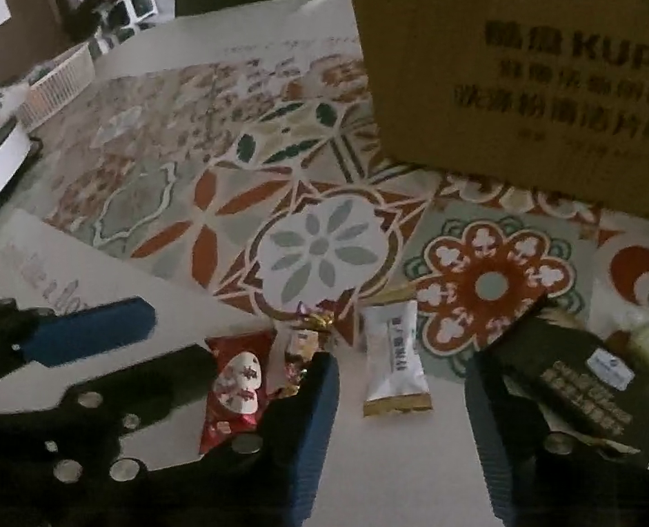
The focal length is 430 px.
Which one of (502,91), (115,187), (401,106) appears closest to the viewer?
(502,91)

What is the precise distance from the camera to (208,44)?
583 mm

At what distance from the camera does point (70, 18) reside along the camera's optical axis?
170.4 centimetres

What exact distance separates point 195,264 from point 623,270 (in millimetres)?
227

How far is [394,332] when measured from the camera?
0.535 ft

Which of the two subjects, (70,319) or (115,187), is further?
(115,187)

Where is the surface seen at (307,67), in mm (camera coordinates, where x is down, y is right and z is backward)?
(-195, -22, -396)

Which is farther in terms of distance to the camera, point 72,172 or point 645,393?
point 72,172

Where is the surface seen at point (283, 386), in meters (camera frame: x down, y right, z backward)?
(0.048, -0.017, -0.163)

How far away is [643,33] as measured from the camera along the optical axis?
0.353ft

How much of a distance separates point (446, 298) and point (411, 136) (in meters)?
0.095

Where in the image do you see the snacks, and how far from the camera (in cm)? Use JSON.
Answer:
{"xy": [396, 360], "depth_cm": 15.6}

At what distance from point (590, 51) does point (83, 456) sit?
211mm

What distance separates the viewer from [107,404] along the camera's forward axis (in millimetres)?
100

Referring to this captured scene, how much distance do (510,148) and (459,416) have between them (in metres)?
0.130

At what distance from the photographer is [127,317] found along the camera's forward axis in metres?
0.162

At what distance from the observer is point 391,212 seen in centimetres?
22.5

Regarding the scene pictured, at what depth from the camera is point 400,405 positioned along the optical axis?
14.9 cm
